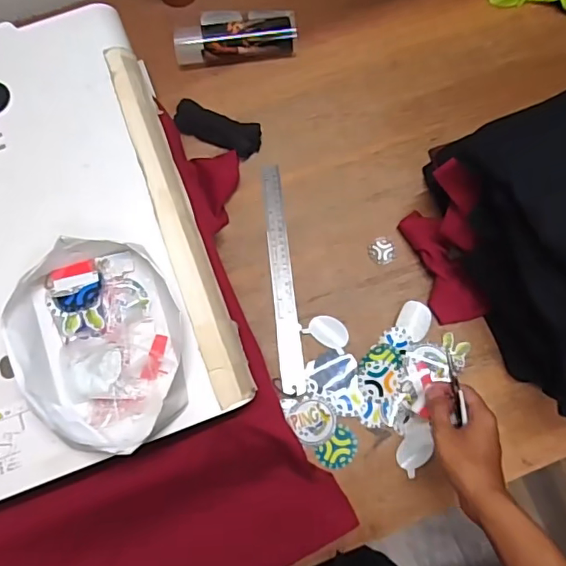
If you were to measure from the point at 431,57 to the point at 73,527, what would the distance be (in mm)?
810

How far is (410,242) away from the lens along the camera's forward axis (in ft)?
2.32

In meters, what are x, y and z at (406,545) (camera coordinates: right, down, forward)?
(0.325, 0.686, 1.347)

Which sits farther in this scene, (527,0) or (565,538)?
(565,538)

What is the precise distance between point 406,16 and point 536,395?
1.949 ft

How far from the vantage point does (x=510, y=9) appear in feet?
2.64

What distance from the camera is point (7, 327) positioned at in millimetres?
484

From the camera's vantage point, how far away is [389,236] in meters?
0.72

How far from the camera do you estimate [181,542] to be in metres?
0.63

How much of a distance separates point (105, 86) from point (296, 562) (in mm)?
606

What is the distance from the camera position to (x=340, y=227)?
72.4 cm

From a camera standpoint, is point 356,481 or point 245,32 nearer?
point 356,481

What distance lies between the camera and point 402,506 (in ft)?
2.09

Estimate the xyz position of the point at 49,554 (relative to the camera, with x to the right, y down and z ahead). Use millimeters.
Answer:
(-269, 312, 591)

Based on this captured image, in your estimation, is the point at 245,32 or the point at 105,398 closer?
the point at 105,398

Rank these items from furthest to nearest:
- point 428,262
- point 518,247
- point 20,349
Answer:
1. point 428,262
2. point 518,247
3. point 20,349

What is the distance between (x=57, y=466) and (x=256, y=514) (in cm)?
26.2

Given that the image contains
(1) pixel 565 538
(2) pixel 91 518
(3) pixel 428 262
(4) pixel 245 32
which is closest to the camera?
(2) pixel 91 518

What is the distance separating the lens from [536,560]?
1.445 ft

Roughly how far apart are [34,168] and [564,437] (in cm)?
72.7

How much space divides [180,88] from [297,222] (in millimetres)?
278

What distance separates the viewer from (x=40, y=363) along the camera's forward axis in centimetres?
49.7

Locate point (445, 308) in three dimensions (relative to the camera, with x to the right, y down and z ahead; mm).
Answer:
(215, 34, 680)
